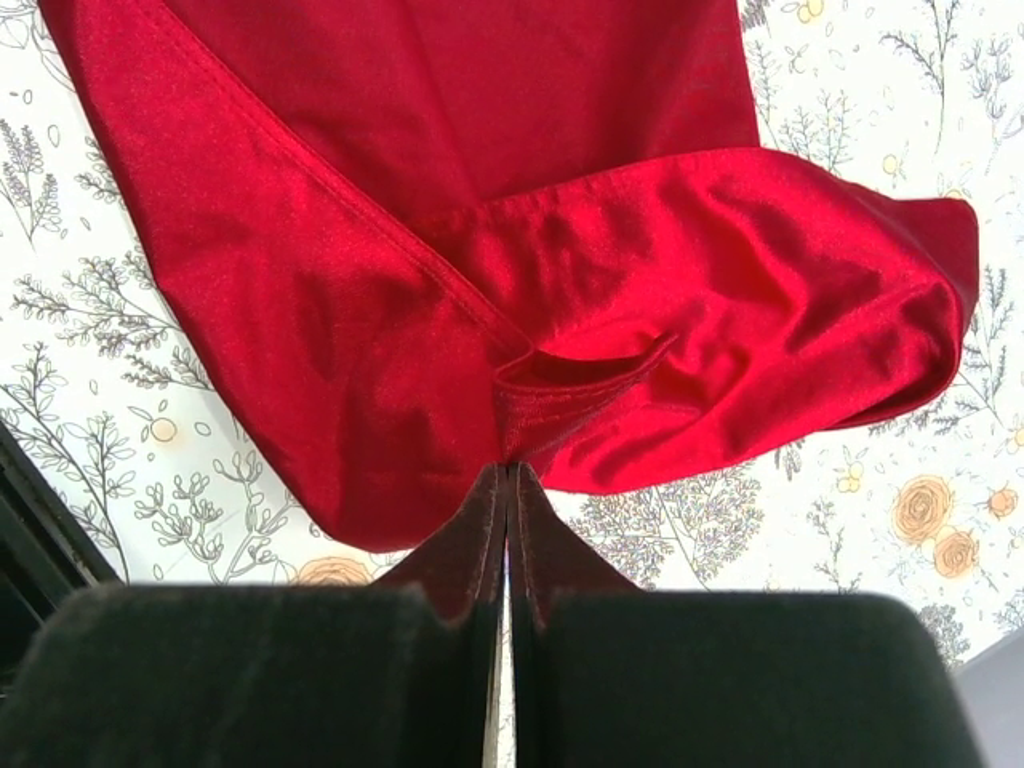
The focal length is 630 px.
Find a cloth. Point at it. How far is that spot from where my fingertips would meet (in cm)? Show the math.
Where the fingertips would meet: pixel (506, 472), depth ~ 14.9 cm
Cloth: pixel (453, 240), depth ~ 23.6 cm
Forward = object depth - fingertip depth = 23.6 - 14.9 = 8.7 cm
Right of the fingertips ~ -2.1 cm
Down from the fingertips ~ -7.6 cm
Straight-line distance = sqrt(forward**2 + right**2 + down**2) = sqrt(8.7**2 + (-2.1)**2 + (-7.6)**2) = 11.7 cm
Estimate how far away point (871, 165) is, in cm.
28.4
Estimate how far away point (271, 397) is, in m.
0.236
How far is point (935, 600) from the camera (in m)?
0.349
